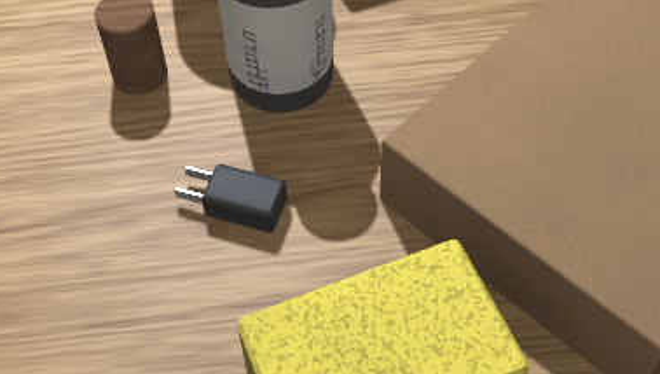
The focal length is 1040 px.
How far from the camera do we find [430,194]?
44.8 cm

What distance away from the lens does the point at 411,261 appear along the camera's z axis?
1.396 feet

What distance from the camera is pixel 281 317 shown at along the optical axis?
41.2cm

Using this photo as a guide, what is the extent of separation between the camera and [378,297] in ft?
1.366

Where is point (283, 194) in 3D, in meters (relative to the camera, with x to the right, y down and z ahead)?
(-0.022, 0.004, 0.479)

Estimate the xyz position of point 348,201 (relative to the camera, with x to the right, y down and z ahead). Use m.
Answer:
(0.008, 0.007, 0.488)

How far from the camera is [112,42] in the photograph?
1.616ft

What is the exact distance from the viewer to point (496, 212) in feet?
1.402

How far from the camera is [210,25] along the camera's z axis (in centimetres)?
55.2

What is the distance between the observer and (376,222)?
0.481 meters
